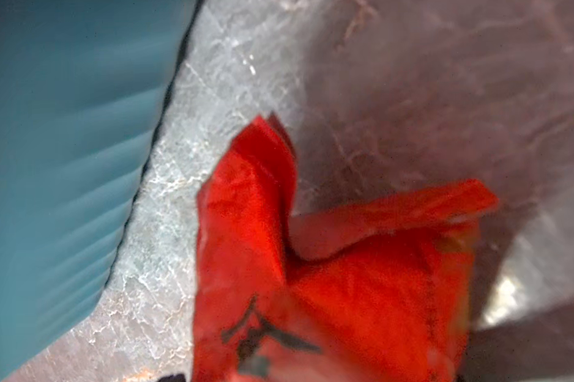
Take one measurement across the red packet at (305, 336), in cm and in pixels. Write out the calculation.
Actual span ~ 4.8 cm
Opposite edges: (195, 311), (455, 371)
Span in the image = sqrt((455 - 195)**2 + (371 - 311)**2) = 267 px
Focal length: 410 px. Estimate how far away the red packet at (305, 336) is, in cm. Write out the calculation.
Distance = focal length * actual span / span in the image = 410 * 4.8 / 267 = 7.4 cm
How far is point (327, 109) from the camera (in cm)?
9.3
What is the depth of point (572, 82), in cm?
6.4
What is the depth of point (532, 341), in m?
0.081
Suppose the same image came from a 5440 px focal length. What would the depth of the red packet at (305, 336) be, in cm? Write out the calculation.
Distance = focal length * actual span / span in the image = 5440 * 4.8 / 267 = 97.8 cm
